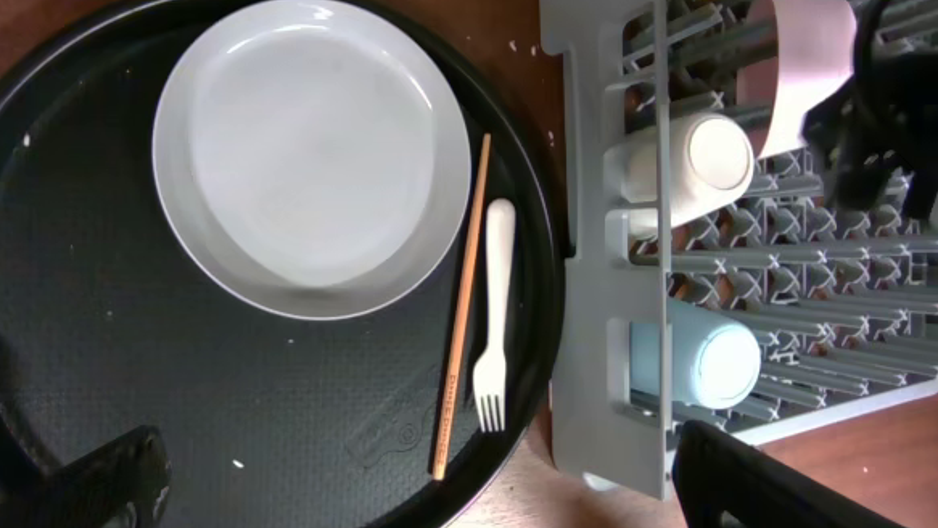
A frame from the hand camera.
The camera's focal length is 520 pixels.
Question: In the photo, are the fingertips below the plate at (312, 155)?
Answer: Yes.

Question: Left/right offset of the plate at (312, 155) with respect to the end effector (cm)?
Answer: Left by 6.9 centimeters.

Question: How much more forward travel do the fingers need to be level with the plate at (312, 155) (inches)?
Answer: About 9.7 inches.

